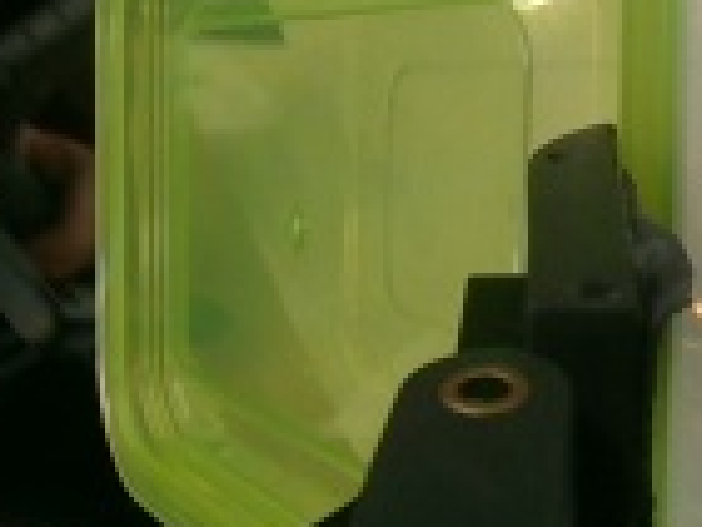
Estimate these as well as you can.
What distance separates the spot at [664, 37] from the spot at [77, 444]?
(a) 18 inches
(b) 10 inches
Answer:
a
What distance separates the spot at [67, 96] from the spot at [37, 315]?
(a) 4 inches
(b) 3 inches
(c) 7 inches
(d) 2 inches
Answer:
b
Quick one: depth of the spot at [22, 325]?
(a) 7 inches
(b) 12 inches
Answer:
b
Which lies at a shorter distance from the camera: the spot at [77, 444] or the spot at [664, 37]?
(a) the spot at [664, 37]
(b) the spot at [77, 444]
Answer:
a
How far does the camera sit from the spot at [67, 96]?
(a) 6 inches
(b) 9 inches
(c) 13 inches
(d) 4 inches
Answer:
c
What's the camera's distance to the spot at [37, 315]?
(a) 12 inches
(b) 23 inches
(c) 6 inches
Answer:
a
